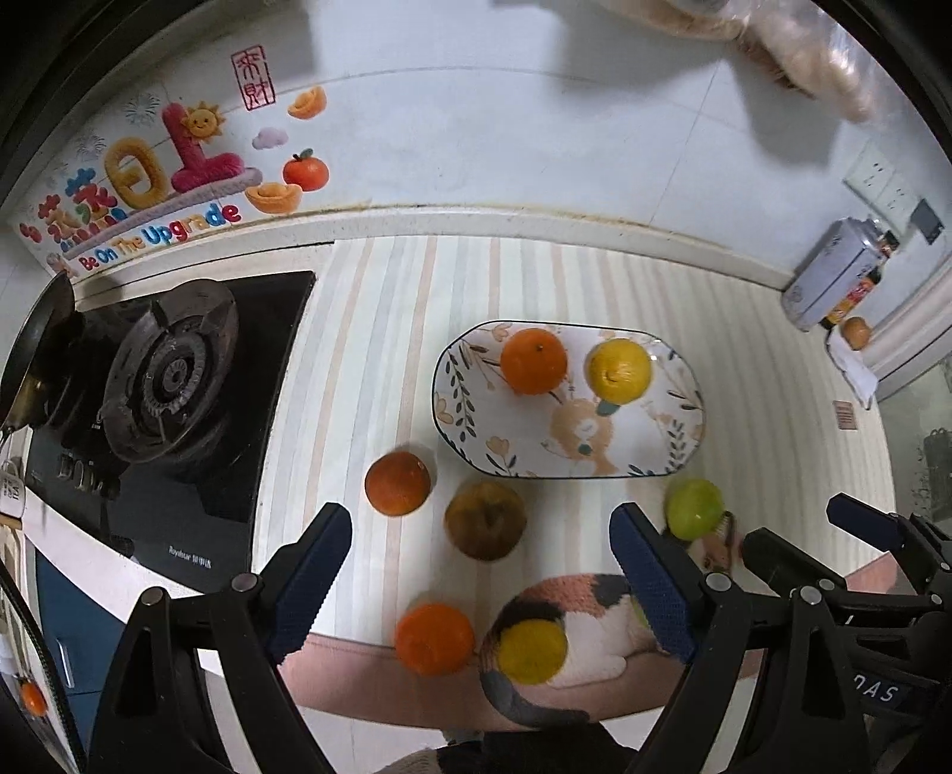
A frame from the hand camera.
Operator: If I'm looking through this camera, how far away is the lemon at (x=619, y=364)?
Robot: 0.309 meters.
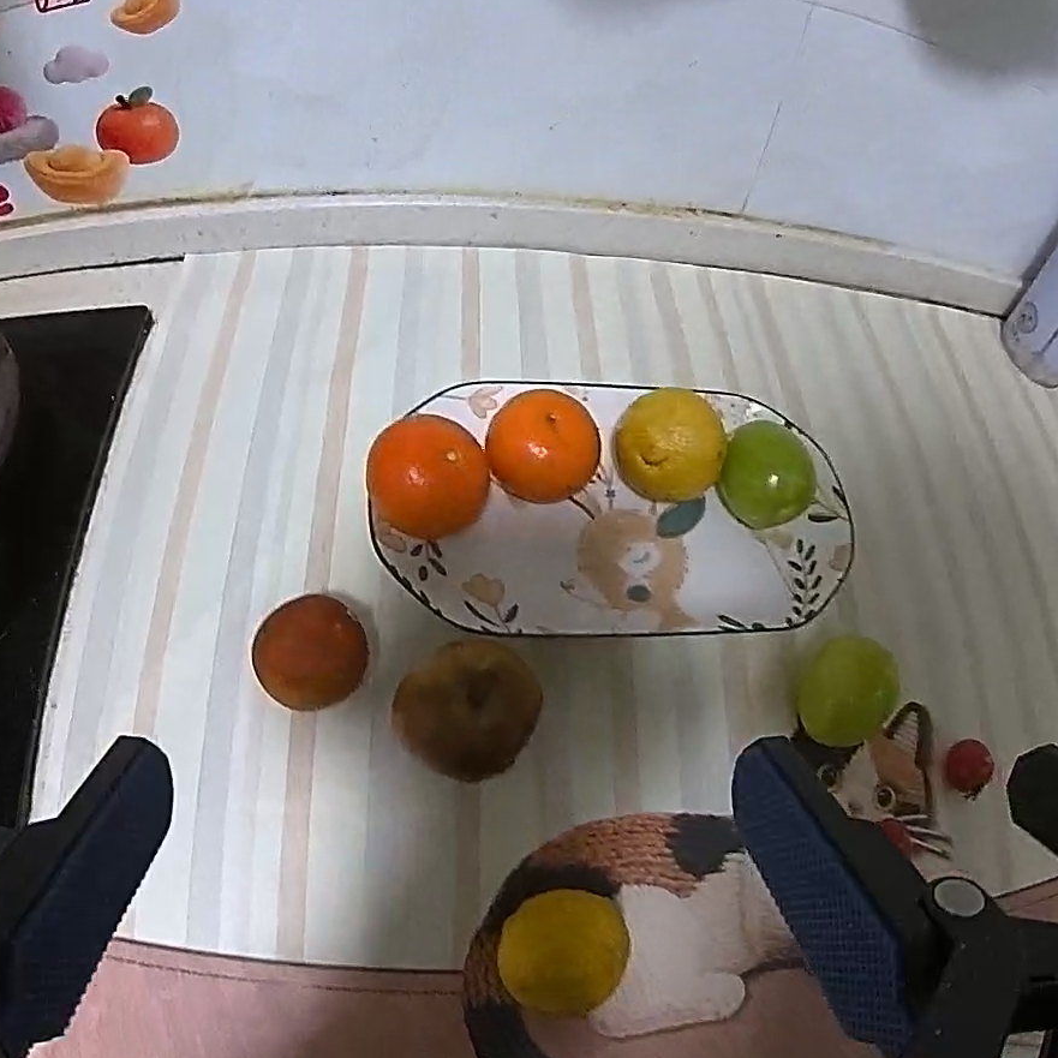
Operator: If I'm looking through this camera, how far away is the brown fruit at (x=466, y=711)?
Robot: 0.306 meters.
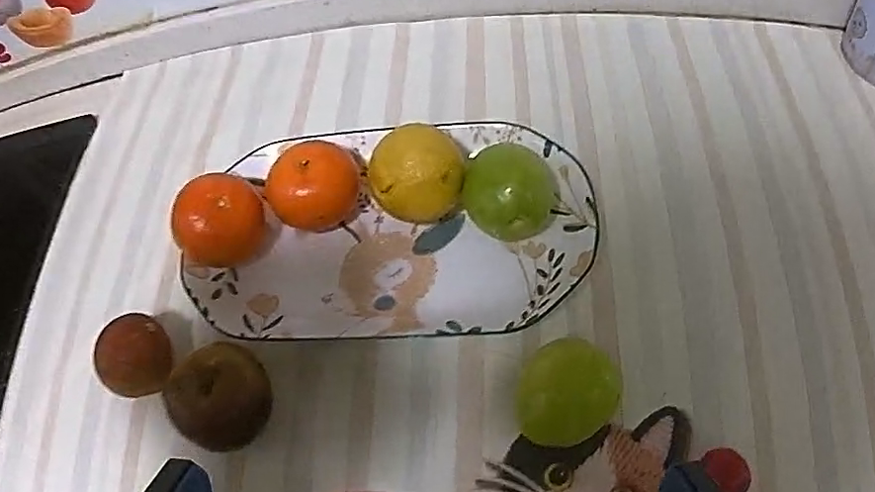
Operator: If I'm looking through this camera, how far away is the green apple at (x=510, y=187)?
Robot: 0.350 meters.
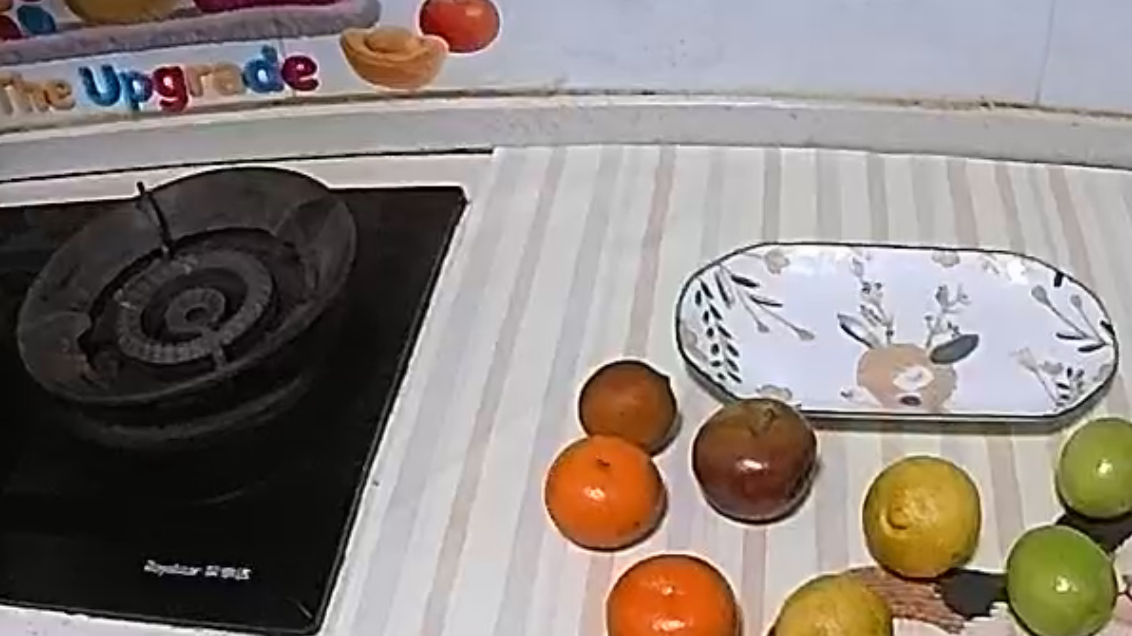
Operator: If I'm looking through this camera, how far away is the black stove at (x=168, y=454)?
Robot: 0.683 meters.
